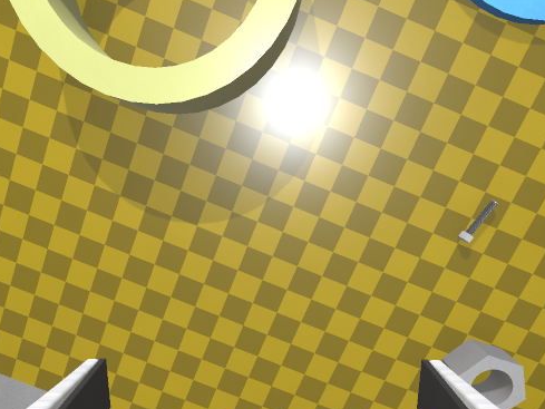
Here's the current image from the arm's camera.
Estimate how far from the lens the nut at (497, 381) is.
145 mm.

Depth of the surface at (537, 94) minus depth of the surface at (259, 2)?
26 mm.

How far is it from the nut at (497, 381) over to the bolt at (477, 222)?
71 mm.

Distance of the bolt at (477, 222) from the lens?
139 mm.

